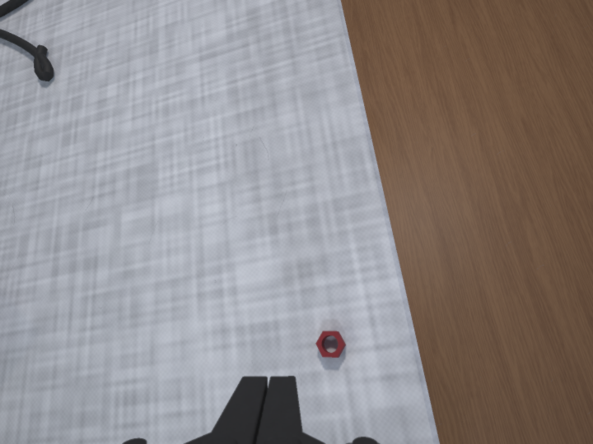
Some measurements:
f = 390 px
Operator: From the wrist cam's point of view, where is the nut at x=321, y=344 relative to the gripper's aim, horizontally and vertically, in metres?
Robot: 0.017 m to the right, 0.003 m up.
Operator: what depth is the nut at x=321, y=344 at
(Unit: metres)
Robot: Roughly 0.149 m.
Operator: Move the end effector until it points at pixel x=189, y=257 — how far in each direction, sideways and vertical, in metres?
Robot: 0.044 m to the left, 0.033 m up.
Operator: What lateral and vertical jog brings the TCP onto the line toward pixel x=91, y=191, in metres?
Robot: 0.106 m to the left, 0.066 m up.
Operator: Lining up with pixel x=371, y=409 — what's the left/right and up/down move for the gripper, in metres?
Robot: 0.035 m to the right, 0.019 m down.
